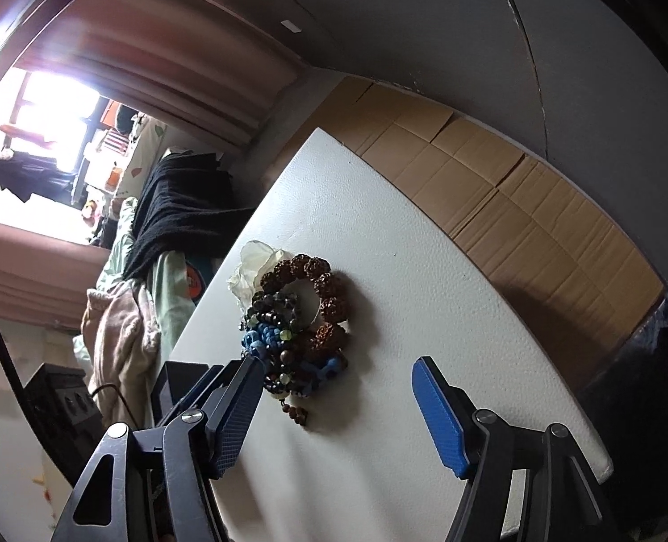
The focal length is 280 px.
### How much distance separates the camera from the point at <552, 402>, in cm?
8.6

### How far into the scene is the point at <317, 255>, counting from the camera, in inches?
8.6

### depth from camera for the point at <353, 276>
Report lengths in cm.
18.7

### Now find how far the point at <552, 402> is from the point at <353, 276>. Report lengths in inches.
5.7

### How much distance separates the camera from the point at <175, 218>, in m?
0.717

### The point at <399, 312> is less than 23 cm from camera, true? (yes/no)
Yes

